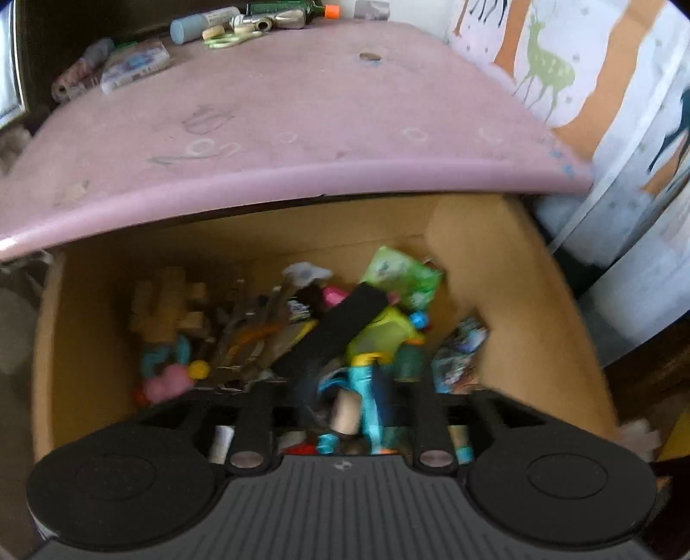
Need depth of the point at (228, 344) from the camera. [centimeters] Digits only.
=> 28.1
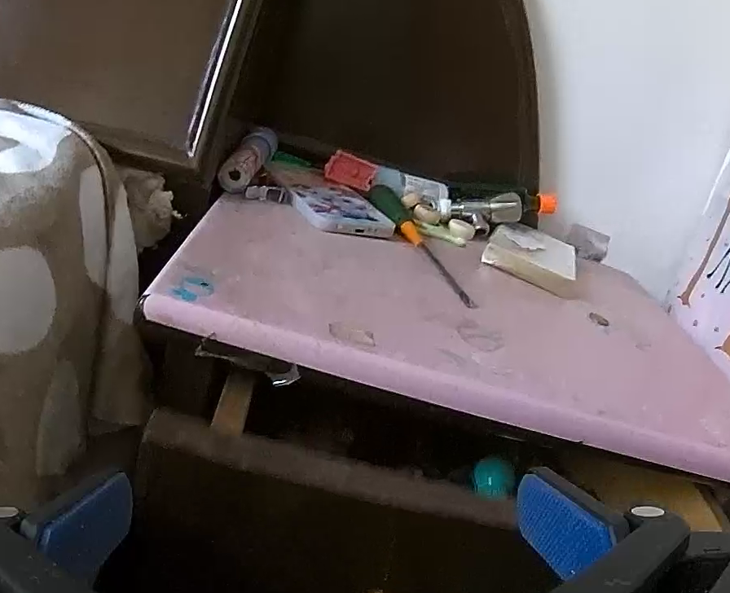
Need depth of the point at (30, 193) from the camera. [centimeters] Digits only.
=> 30.8
